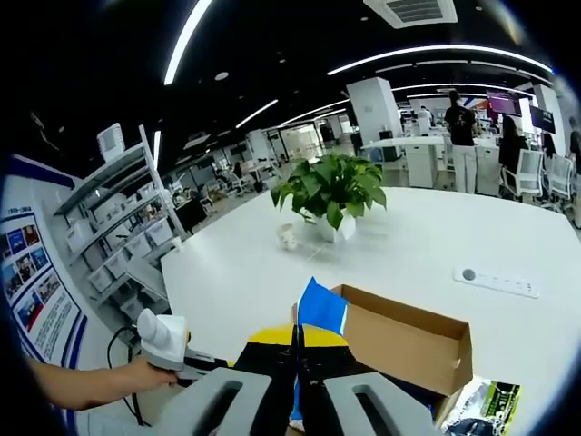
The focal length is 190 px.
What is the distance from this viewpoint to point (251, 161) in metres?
5.571

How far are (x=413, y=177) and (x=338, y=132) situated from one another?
366.2 centimetres

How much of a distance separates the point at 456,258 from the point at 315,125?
605.8 cm

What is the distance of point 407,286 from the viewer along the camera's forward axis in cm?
41.1

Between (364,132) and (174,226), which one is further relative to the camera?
(364,132)

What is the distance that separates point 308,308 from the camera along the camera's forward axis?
0.129 metres

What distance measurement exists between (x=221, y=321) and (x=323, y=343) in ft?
1.715

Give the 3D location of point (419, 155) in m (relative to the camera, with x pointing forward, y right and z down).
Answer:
(2.338, 1.855, -1.205)

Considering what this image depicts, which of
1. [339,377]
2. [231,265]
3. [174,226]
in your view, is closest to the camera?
[339,377]

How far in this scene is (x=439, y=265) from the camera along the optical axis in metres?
0.417

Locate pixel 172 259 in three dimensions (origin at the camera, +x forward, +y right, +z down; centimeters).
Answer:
(108.9, -85.3, 16.8)

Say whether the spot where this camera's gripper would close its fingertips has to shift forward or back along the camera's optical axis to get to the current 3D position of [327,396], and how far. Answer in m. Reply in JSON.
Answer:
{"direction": "back", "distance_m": 0.084}

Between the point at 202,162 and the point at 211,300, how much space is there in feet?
19.966

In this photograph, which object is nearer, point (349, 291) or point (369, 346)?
point (369, 346)

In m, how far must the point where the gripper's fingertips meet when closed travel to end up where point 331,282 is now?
0.409

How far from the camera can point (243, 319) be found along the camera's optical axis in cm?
48.5

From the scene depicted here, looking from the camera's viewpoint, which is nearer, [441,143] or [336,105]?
[441,143]

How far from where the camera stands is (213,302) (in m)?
0.582

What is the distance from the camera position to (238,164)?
5.551 meters

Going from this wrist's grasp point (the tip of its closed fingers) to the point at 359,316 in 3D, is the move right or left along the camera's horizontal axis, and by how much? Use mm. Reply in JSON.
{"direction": "right", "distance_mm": 112}

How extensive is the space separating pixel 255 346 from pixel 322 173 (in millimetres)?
482

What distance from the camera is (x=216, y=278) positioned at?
2.351 ft

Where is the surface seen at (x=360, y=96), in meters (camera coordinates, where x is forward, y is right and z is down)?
(4.180, 1.750, -3.873)

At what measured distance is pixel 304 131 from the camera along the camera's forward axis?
5286 mm

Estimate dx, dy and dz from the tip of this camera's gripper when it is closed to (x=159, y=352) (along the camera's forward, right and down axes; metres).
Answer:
(0.034, -0.189, 0.096)

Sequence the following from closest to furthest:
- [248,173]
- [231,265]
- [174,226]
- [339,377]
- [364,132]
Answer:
[339,377], [231,265], [174,226], [364,132], [248,173]

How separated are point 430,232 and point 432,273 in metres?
0.208
